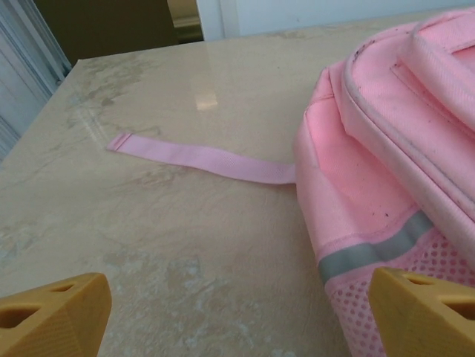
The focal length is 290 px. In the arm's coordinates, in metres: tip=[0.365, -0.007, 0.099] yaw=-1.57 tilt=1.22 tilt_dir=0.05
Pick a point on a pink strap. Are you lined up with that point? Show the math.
Pink strap: pixel (213, 160)
Spot straight below the gripper: (261, 352)
Gap right in the picture ≈ -0.035 m
Gap up in the picture ≈ 0.148 m
Picture right, in the arm's axes = (cos(yaw), sin(yaw)) = (cos(-1.57), sin(-1.57)) = (0.001, -1.000)
Picture up, in the arm's axes = (-sin(yaw), cos(yaw)) = (1.000, 0.001)
Move = gap right × picture right + gap up × picture up = -0.035 × (0.001, -1.000) + 0.148 × (1.000, 0.001) = (0.148, 0.035) m
Target = tip + move = (0.365, -0.007) + (0.148, 0.035) = (0.513, 0.028) m
Length of the move = √(0.148² + 0.035²) = 0.152 m
Lined up (within 0.02 m)? 0.152 ≥ 0.02, so no
